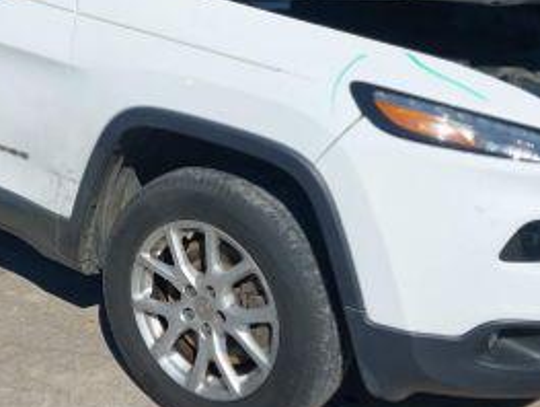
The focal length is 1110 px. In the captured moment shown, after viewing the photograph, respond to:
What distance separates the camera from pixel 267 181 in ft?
10.6

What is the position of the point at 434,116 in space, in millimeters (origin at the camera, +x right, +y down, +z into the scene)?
(410, -221, 2846)

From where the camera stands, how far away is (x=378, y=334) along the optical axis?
2.97 metres

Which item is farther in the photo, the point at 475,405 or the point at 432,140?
the point at 475,405

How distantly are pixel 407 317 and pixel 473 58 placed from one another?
111cm

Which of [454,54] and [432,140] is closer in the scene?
[432,140]

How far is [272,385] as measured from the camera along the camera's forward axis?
10.5 ft

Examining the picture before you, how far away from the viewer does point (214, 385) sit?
3376 millimetres

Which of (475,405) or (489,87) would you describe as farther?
(475,405)

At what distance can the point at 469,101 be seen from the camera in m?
2.85

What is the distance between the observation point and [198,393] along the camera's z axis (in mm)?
3389

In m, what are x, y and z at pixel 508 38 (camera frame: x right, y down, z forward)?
(0.81, -0.57, 3.86)

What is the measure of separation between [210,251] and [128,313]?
41cm

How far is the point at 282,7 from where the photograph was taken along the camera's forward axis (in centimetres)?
334

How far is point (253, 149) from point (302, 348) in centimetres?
55

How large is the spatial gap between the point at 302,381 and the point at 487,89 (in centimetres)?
93

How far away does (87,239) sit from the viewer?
3599 mm

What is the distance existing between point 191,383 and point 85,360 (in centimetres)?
58

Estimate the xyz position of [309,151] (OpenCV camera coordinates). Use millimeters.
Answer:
(101, -139, 2956)

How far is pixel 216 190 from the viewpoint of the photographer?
318 cm

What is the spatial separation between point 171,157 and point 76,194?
1.07ft
